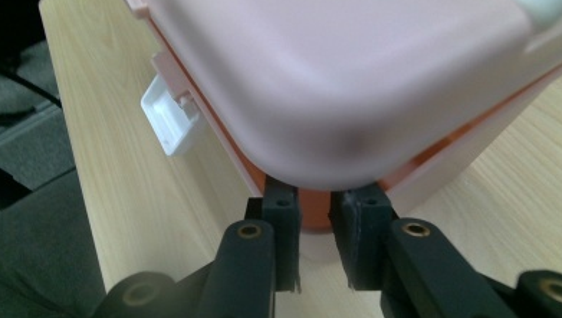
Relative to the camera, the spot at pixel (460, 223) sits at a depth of 22.2 cm.
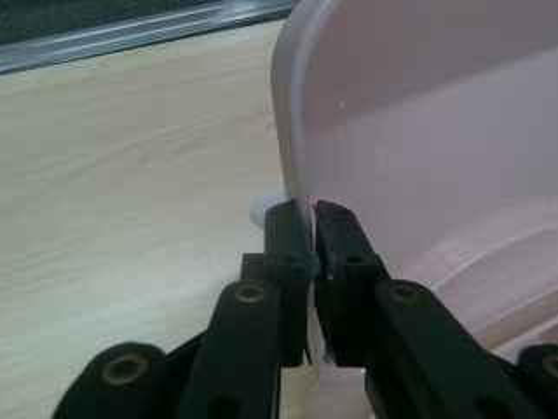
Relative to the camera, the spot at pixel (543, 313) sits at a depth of 32.1 cm.
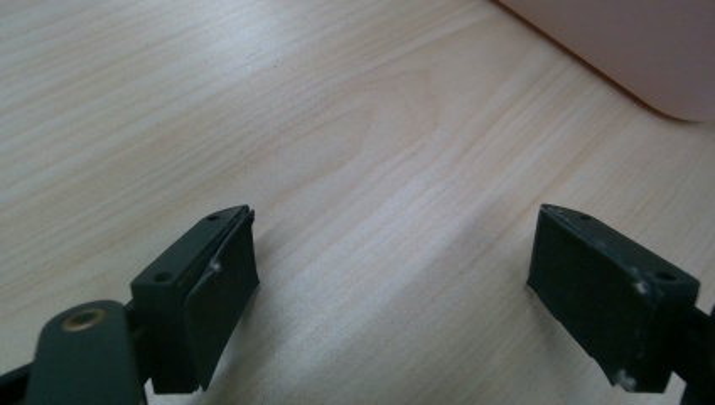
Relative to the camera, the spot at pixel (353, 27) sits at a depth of 15.1 cm.
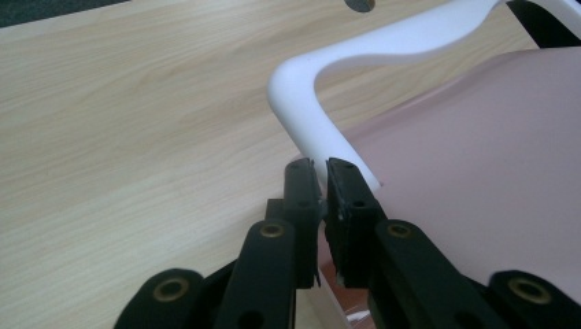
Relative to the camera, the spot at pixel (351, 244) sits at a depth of 8.1 cm.
